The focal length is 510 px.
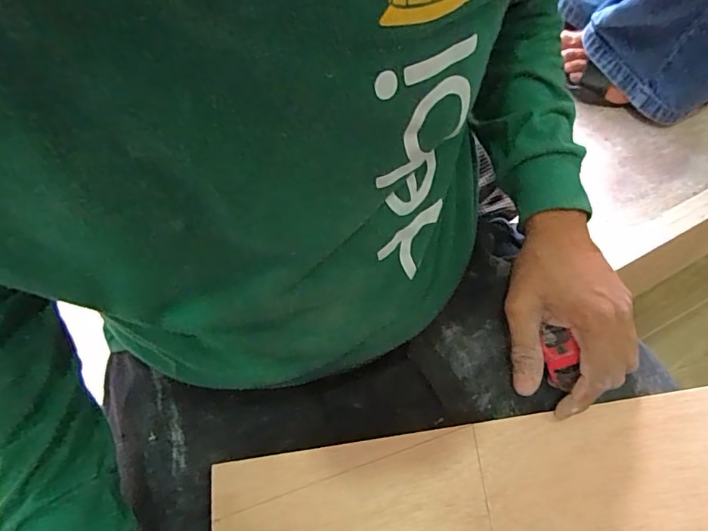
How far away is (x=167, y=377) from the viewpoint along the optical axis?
0.446 m

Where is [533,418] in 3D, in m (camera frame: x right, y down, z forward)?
(0.143, 0.123, 0.376)

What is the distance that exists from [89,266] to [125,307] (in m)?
0.045

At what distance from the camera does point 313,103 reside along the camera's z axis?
256mm

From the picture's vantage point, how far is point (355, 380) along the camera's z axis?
16.81 inches

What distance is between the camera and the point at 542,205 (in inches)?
15.58

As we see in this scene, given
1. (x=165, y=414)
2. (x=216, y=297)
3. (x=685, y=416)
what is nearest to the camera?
(x=216, y=297)

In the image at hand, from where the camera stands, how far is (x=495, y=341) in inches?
16.88

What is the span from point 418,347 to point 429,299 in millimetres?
49

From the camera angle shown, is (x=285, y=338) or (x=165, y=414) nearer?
(x=285, y=338)

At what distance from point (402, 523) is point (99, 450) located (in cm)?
22.3

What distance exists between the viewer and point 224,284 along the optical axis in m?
0.318

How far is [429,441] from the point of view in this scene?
15.05 inches

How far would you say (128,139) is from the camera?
0.241 meters

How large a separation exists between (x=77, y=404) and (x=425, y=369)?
25.7 centimetres

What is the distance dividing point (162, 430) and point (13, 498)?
110mm

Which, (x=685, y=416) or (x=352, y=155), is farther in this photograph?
(x=685, y=416)

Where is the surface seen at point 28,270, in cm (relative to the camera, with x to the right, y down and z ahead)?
(-16.5, 0.6, 29.7)

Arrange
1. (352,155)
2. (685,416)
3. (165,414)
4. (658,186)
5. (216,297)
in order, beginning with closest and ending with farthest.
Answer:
(352,155) < (216,297) < (685,416) < (165,414) < (658,186)

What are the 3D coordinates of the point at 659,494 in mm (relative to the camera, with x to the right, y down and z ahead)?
(232, 174, 335)

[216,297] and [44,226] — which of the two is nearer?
[44,226]

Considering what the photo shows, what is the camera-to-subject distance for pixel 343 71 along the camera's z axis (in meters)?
0.249

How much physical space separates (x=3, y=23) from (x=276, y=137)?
0.331ft
